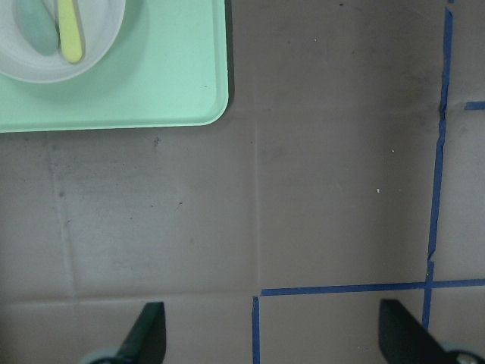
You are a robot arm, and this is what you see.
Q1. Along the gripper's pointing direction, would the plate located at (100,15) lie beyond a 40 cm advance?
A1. no

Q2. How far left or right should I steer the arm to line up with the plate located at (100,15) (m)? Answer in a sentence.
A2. I need to move sideways to line up with the plate located at (100,15), and the move is 0.174 m to the left.

